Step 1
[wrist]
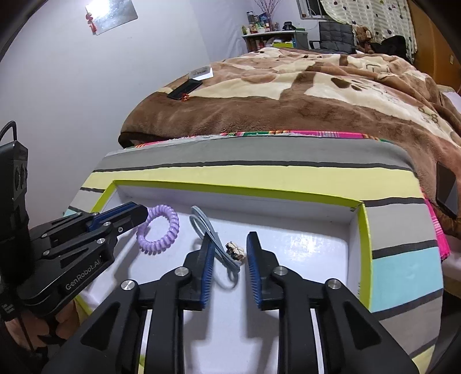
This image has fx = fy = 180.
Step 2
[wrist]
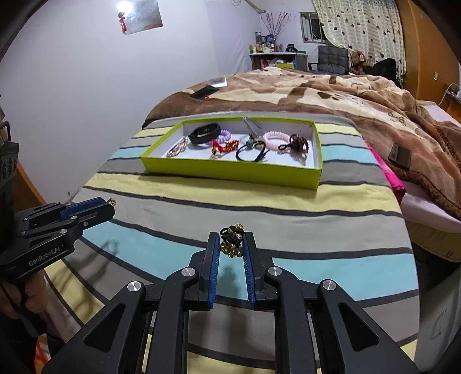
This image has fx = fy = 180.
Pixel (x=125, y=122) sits 1.276 meters from the camera.
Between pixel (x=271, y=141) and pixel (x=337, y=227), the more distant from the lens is pixel (x=271, y=141).
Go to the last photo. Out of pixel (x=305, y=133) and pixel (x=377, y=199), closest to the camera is pixel (x=377, y=199).
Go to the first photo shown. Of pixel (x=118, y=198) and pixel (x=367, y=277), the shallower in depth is pixel (x=367, y=277).
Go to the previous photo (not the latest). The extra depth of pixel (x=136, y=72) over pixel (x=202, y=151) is 0.807 meters.
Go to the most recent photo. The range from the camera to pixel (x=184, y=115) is 0.728 meters.
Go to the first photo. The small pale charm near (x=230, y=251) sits 0.127 meters from the camera.
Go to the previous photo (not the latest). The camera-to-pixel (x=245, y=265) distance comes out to 0.128 meters.
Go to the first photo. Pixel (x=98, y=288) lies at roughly 0.137 meters from the camera.
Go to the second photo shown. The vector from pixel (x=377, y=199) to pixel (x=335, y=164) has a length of 0.084 meters.
